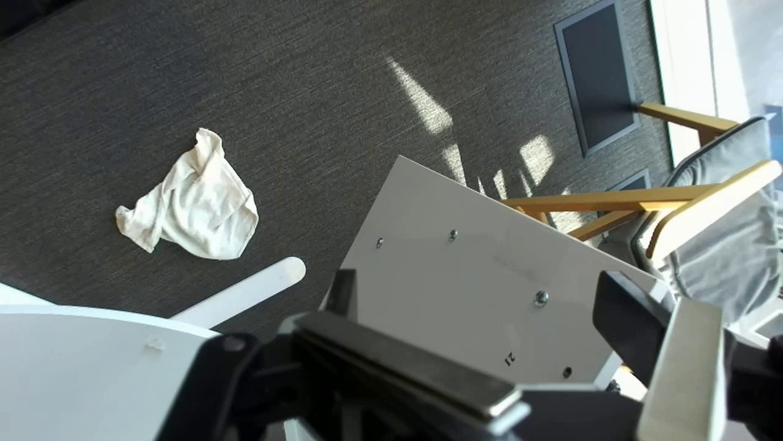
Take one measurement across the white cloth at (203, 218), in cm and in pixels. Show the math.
Actual span ≈ 27.4 cm
Opposite edges: (164, 178), (239, 255)
Span in pixels = √((239 − 164)² + (255 − 178)²) = 107 px
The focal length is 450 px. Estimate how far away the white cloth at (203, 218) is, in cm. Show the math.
Depth = focal length × actual span ÷ span in pixels = 450 × 27.4 ÷ 107 = 115.2 cm
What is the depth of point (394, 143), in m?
1.316
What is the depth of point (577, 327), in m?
0.204
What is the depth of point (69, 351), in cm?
45.8
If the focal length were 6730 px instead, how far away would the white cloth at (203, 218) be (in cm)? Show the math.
Depth = focal length × actual span ÷ span in pixels = 6730 × 27.4 ÷ 107 = 1723.4 cm
